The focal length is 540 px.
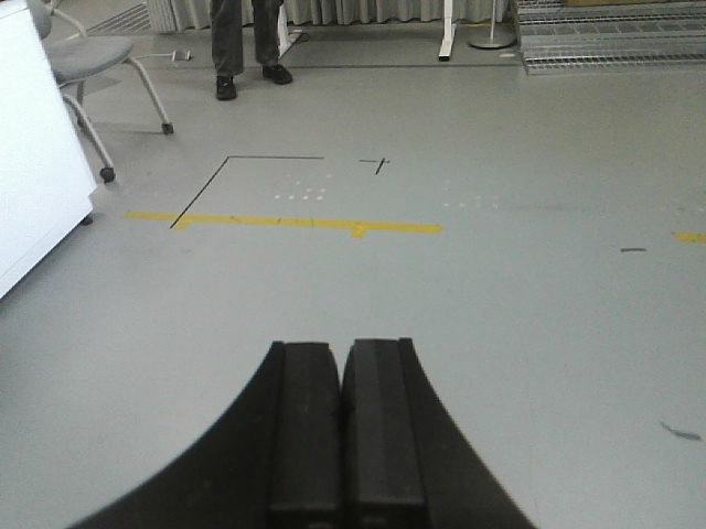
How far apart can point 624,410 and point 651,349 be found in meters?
0.20

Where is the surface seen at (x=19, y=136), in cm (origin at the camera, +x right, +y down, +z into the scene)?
(-94.3, -30.2, 160.4)

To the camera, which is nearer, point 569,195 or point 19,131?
point 19,131

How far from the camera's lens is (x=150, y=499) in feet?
0.27

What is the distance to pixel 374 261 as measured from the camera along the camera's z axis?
1.62 meters

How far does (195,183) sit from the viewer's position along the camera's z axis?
214.1 centimetres

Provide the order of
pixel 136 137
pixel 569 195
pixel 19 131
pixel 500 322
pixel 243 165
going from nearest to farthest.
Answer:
1. pixel 500 322
2. pixel 19 131
3. pixel 569 195
4. pixel 243 165
5. pixel 136 137

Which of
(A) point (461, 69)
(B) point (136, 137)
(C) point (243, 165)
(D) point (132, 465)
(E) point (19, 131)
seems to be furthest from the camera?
(A) point (461, 69)

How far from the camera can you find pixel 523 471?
3.434 ft

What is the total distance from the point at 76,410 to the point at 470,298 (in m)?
1.00

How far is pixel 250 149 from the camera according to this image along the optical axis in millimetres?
2355

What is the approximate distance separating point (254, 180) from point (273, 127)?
0.51 meters

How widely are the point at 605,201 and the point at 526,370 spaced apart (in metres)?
0.82

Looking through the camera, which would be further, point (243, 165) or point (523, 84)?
point (523, 84)

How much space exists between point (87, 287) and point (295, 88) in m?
1.70

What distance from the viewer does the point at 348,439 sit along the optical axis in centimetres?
10.5

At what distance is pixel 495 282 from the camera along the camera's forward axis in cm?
150.2

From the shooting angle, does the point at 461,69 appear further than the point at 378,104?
Yes

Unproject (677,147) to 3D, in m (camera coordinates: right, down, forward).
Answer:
(1.253, -0.343, 2.042)

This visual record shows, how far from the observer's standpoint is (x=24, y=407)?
50.40 inches

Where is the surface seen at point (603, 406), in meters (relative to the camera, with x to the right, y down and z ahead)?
(0.551, 0.351, 1.150)

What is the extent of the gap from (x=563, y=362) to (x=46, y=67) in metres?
1.69

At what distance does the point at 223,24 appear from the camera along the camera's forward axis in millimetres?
2770
